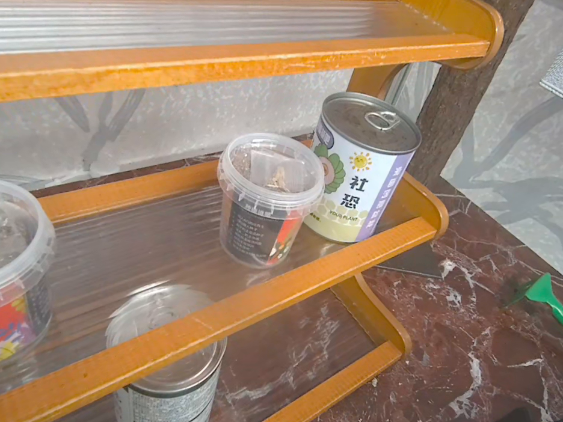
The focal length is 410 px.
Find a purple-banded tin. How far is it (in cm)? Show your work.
Pixel: (363, 177)
Edge pixels: (316, 231), (382, 101)
Apparent size = √((382 − 316)² + (231 − 101)²) = 146 px
Physical size ≈ 10.9 cm
Depth = focal length × physical size ÷ apparent size = 410 × 10.9 ÷ 146 = 30.6 cm
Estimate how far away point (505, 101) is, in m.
0.696
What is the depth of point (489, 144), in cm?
73.4
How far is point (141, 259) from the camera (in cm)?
27.7
